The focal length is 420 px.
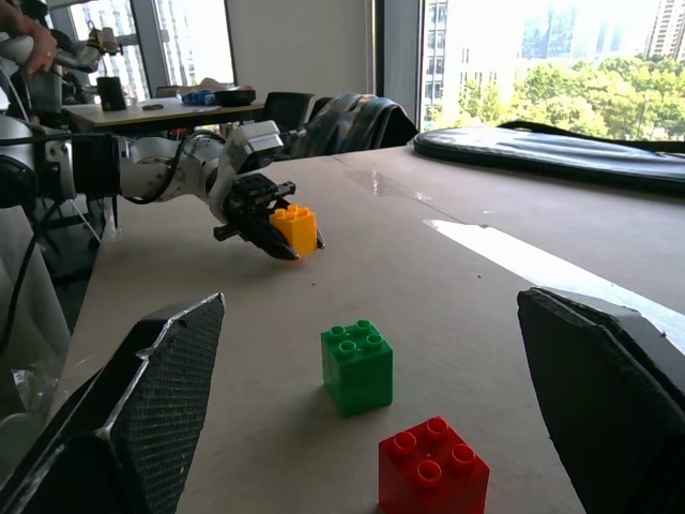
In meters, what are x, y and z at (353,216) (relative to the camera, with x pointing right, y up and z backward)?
(0.023, 0.048, -0.524)

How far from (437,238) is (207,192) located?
0.248 metres

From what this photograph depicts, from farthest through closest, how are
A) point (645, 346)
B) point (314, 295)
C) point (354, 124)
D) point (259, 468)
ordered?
point (354, 124) > point (314, 295) > point (259, 468) > point (645, 346)

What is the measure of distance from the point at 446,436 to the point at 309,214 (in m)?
0.277

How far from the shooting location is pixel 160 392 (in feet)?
0.232

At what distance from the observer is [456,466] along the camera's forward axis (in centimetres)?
15.8

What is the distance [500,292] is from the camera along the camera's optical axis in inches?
13.63

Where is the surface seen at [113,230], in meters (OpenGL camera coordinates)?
(-0.267, 0.030, -0.509)

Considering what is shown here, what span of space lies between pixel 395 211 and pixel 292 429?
0.357 m

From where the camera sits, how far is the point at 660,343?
0.223 feet

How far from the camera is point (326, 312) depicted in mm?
335

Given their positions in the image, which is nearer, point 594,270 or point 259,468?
point 259,468

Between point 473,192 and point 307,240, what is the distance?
0.292 metres

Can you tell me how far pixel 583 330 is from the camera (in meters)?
0.074

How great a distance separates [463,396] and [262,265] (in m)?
0.234

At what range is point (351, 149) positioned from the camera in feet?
3.333

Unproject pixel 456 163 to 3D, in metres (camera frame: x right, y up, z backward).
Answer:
(0.215, 0.164, -0.747)

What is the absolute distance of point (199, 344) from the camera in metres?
0.088

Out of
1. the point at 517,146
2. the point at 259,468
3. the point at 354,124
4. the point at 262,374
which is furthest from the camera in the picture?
the point at 354,124

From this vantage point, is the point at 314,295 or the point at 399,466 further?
the point at 314,295

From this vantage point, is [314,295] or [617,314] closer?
[617,314]

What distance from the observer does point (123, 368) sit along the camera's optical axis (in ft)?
0.219

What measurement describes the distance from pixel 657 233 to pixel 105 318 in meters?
0.536
